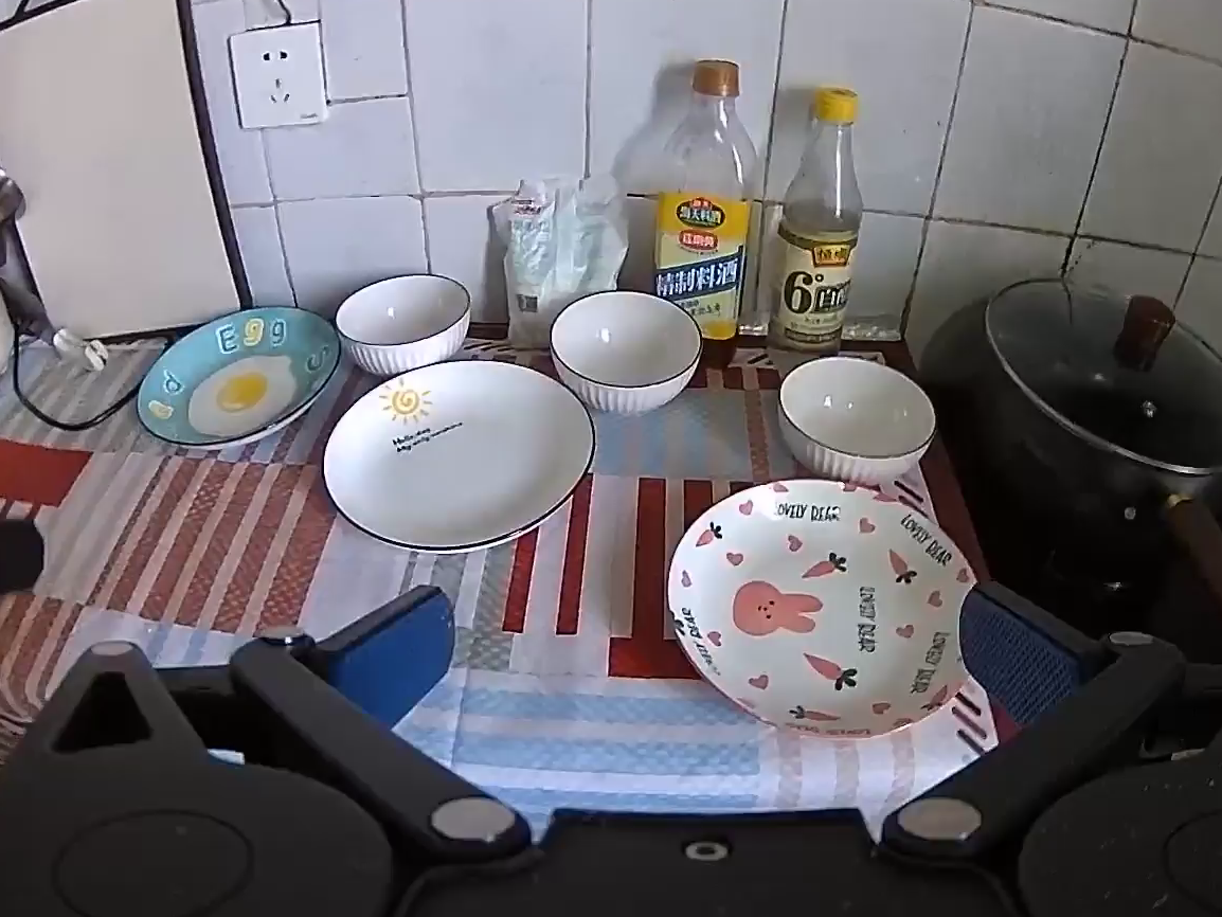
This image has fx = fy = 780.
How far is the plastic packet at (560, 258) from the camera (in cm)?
67.0
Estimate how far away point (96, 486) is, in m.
0.50
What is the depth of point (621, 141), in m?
0.61
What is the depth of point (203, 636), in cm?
42.3
